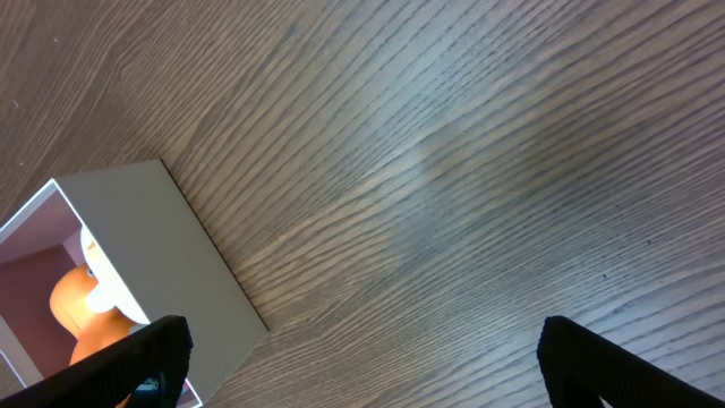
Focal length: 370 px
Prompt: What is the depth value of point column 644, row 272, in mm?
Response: 235 millimetres

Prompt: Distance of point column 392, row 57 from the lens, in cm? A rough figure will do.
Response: 25 centimetres

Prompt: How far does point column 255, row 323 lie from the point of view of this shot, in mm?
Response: 331 millimetres

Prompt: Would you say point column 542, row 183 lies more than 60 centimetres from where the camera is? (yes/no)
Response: no

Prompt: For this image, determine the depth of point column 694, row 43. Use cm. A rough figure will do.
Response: 20 centimetres

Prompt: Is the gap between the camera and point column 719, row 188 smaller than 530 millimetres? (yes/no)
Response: yes

